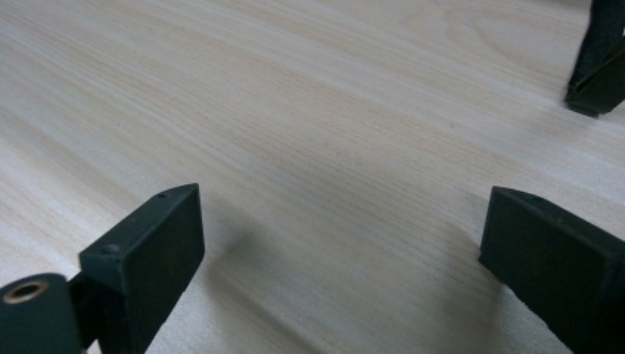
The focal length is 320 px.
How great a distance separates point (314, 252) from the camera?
0.14 meters

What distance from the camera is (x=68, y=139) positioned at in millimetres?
172

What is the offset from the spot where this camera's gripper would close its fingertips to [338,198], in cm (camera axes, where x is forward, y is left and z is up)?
(3.6, -0.3, -0.3)

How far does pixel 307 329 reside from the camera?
122 mm

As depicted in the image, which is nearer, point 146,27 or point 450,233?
point 450,233

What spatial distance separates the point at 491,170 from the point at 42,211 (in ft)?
0.70

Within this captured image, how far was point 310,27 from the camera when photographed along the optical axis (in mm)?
207

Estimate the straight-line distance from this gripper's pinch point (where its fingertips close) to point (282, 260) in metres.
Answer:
0.04

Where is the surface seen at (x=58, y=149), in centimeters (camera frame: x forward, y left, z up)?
(16.9, 13.5, 1.4)

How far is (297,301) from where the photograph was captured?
12.7cm

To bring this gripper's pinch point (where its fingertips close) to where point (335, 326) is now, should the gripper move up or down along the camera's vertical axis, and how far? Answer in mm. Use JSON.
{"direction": "down", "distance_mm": 51}

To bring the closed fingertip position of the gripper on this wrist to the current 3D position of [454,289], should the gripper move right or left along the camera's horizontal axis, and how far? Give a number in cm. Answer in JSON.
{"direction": "right", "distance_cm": 4.8}

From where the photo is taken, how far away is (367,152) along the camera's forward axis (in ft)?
0.52

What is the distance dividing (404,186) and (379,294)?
0.05 metres

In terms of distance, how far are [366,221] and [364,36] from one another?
123 mm

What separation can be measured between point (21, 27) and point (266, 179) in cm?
21.1

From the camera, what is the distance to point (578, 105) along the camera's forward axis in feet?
0.53

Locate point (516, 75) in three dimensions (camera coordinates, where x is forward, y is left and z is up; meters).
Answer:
(0.178, -0.114, 0.056)

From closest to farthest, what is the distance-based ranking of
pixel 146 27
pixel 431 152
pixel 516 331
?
pixel 516 331 < pixel 431 152 < pixel 146 27

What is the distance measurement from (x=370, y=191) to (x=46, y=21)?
0.25 meters

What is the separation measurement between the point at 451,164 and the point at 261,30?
14.5 centimetres

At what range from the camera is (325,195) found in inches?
5.89

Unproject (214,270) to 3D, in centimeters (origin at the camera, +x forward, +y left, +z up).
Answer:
(13.2, 4.0, -3.9)

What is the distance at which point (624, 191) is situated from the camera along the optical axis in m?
0.14

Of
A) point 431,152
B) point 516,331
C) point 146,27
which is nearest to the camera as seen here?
point 516,331

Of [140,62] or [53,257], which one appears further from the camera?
[140,62]
